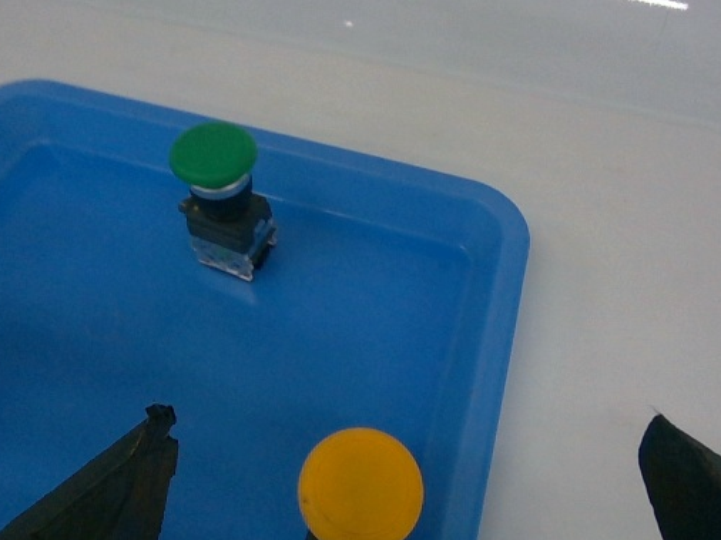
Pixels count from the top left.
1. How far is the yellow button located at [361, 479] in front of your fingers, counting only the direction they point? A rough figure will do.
around 5cm
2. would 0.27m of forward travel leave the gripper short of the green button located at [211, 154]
no
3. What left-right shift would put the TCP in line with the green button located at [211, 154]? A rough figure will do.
left: 7cm
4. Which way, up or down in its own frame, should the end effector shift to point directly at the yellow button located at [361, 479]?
down
